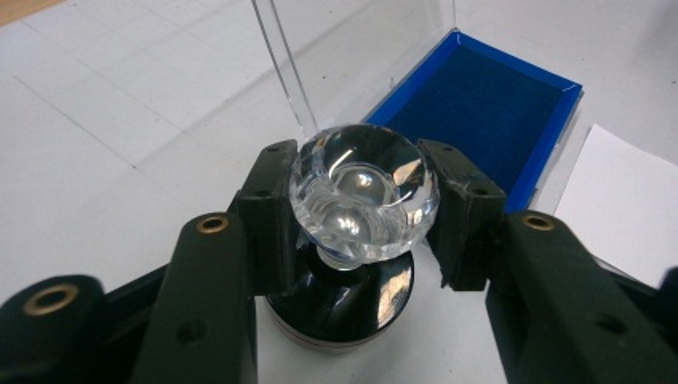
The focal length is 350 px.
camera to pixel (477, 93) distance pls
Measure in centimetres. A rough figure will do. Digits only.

19

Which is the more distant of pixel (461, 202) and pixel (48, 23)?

pixel (48, 23)

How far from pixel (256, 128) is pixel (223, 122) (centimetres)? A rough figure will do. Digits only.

2

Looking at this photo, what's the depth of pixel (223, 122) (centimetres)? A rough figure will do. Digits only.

19

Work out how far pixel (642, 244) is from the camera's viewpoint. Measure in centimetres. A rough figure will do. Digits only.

16

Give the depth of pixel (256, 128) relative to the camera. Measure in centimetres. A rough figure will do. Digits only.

19

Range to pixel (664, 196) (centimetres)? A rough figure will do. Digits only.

18

